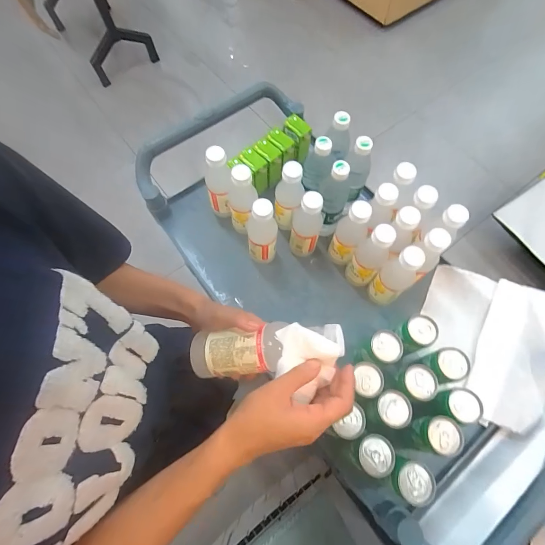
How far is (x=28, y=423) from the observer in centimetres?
23.3

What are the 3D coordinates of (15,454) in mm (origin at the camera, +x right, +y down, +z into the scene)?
(-182, 129, 223)

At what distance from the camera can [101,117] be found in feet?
5.99

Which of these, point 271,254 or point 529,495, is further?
point 271,254

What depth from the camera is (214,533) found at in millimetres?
1168

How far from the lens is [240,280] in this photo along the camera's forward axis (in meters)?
0.76

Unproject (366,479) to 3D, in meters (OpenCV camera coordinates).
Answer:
(0.172, 0.376, 0.573)

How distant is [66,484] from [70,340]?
119 millimetres

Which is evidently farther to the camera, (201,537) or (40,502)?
(201,537)

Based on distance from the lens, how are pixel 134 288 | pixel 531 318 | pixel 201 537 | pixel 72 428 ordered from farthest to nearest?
pixel 201 537 → pixel 531 318 → pixel 134 288 → pixel 72 428

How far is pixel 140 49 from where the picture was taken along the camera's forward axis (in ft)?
7.11

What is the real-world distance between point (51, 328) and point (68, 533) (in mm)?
187

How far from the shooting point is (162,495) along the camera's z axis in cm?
32.2

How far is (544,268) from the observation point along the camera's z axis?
1525 millimetres

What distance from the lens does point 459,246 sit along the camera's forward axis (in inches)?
71.34

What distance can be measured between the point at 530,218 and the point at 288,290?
148.6 cm

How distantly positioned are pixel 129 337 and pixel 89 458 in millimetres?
121

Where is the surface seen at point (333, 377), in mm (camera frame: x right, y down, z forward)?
(71, 123, 368)

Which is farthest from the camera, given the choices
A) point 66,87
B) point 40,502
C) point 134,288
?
point 66,87

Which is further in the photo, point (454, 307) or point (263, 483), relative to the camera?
point (263, 483)

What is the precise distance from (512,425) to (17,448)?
2.503 feet

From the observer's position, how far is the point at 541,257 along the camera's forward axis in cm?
151.3

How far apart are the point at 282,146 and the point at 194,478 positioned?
0.68m
